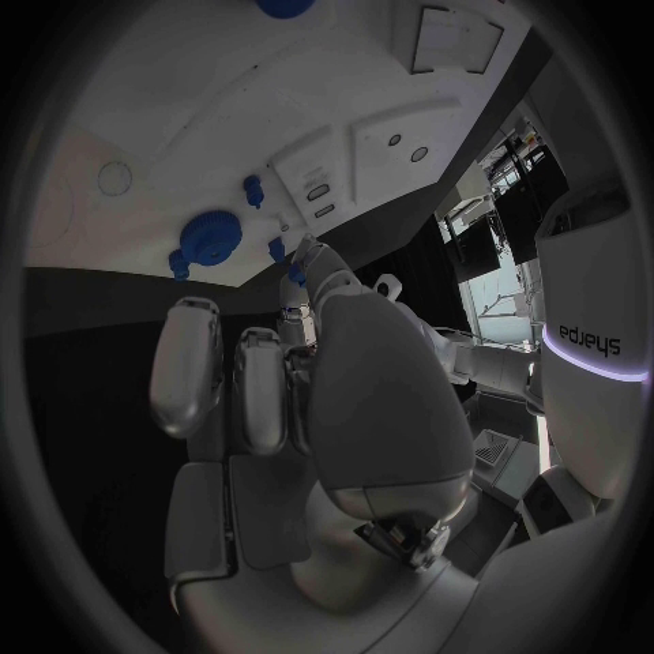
Identify the one closer to the camera: the surface at (484, 267) or the surface at (360, 222).
Answer:
the surface at (360, 222)
how about the surface at (331, 173), is it farther than 22 centimeters from the camera
True or false?
Answer:
false
What's the camera depth reading for the surface at (447, 202) in cm?
Answer:
108.1 centimeters
does the surface at (222, 290) sit closer to the lens than the surface at (211, 233) does
True or false?
Answer:
false
